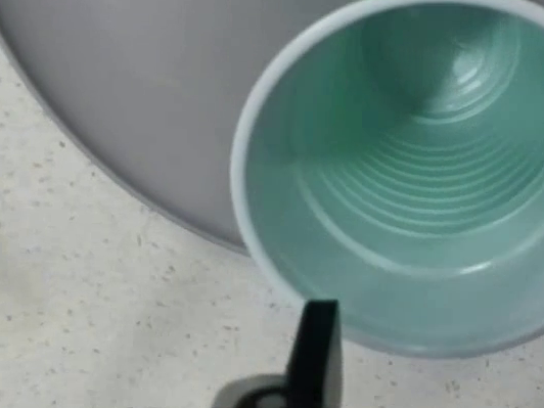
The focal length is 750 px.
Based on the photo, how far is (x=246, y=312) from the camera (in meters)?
0.343

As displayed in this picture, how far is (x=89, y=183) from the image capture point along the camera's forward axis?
12.88 inches

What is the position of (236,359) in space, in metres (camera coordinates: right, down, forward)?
(-0.016, 0.073, 0.357)

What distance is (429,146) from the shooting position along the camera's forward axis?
248mm

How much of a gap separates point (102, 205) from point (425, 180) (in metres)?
0.154

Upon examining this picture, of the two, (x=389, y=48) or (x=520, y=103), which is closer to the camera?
(x=520, y=103)

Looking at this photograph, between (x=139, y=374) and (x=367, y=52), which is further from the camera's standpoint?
(x=139, y=374)

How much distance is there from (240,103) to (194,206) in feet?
0.152

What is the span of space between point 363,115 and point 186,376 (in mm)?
181

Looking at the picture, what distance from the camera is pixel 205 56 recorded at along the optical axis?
286mm

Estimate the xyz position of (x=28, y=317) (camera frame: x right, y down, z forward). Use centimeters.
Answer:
(-11.1, 5.3, 36.9)

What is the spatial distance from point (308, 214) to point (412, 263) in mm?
33

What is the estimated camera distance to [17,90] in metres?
0.313

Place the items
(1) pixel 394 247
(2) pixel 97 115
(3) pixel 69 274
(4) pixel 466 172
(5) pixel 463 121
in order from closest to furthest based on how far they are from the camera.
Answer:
(1) pixel 394 247 < (4) pixel 466 172 < (5) pixel 463 121 < (2) pixel 97 115 < (3) pixel 69 274

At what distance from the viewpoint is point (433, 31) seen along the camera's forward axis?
258 millimetres

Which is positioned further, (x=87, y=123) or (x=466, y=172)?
(x=87, y=123)

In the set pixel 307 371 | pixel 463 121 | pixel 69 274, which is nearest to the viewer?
pixel 307 371

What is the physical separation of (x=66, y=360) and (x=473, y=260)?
239mm

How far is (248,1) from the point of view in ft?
0.898

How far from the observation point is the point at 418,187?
0.749 feet

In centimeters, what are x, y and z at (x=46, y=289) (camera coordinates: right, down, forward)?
(-10.0, 3.9, 35.9)

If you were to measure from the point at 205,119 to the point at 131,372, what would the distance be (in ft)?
0.470

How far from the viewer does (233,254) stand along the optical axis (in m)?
0.330
